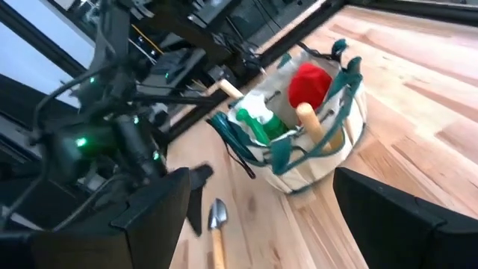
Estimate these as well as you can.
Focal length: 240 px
the red knit lateral offset from the fingertips:
Right by 7.4 centimeters
gripper centering move for the wooden handle at (218, 246):
Left by 5.6 centimeters, then down by 27.5 centimeters
gripper tip distance to the bag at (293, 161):
18.3 centimeters
the red knit forward distance from tips along the tool axis:
21.5 centimeters
the wooden handle at (218, 246) forward separation from the jaw tips along the tool axis:
22.7 centimeters
Image-frame vertical shift to point the jaws at the red knit:
Up
